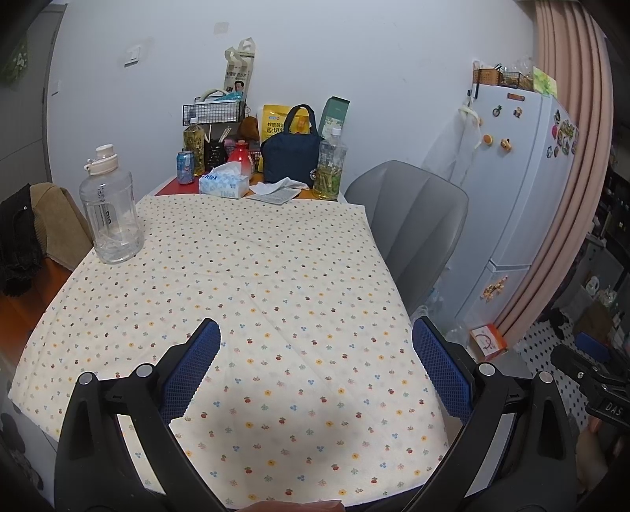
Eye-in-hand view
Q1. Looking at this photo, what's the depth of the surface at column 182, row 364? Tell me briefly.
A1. The surface at column 182, row 364 sits about 73 mm away.

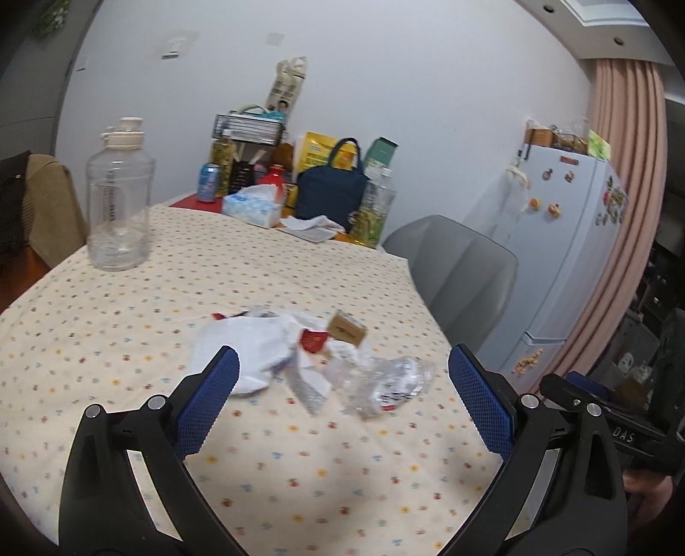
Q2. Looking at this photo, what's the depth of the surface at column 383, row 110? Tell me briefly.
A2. The surface at column 383, row 110 sits about 957 mm away.

